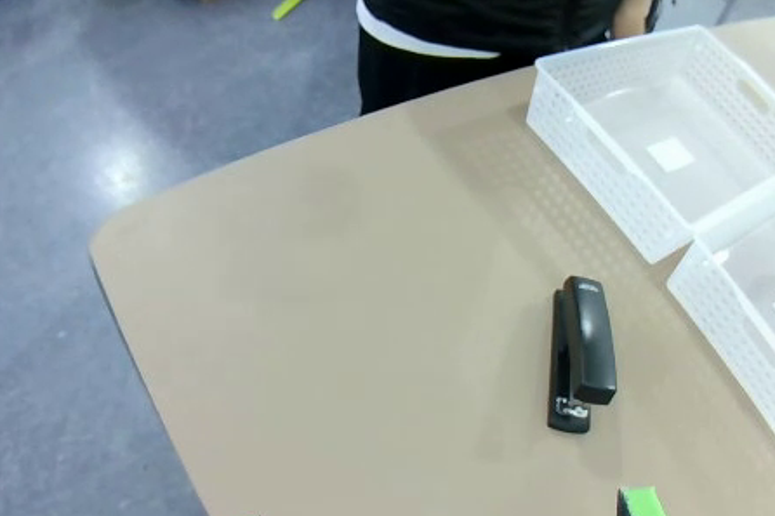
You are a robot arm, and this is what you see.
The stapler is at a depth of 16.9 inches.
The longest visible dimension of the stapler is 4.7 inches.
